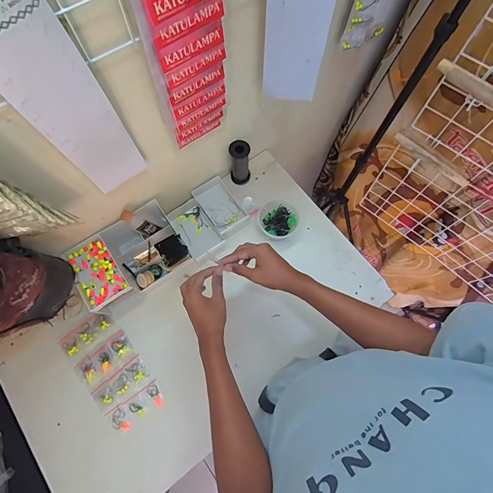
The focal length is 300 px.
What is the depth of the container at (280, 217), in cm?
73.7
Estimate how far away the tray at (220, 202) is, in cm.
75.4
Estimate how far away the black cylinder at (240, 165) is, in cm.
75.2
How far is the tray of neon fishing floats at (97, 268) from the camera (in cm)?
64.0
